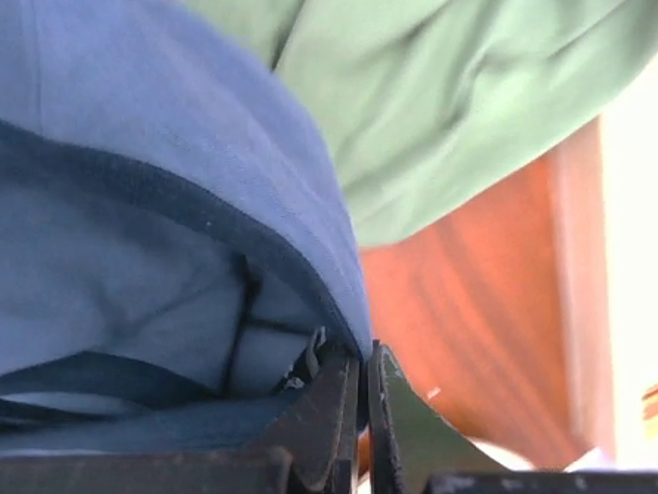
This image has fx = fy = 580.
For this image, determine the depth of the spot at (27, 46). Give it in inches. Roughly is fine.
5 in
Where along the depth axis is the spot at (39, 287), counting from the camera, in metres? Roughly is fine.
0.19 m
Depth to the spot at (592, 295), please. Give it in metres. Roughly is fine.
0.37 m
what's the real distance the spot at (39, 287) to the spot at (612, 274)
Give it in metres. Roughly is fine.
0.30 m
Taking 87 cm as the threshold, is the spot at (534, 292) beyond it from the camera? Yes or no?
no
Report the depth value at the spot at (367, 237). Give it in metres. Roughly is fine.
0.30 m
